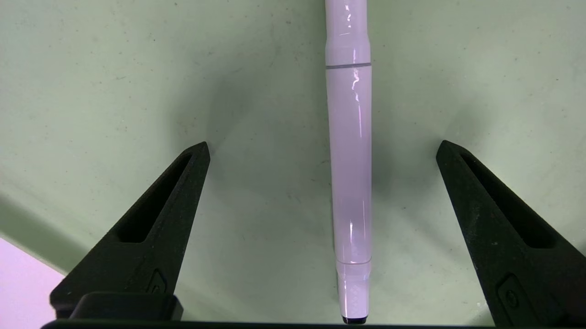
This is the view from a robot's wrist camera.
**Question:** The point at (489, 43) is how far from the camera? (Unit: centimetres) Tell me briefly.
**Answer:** The z-distance from the camera to the point at (489, 43) is 10.6 centimetres.

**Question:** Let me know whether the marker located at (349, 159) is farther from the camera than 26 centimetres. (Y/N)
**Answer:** N

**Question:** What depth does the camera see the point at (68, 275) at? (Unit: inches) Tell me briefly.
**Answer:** The estimated depth of the point at (68, 275) from the camera is 2.5 inches.

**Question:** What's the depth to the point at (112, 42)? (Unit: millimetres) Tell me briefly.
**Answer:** The z-distance from the camera to the point at (112, 42) is 111 millimetres.

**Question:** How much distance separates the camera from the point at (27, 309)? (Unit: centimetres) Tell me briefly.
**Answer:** In this image, the depth of the point at (27, 309) is roughly 15.5 centimetres.

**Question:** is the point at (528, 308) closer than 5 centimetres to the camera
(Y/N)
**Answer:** N

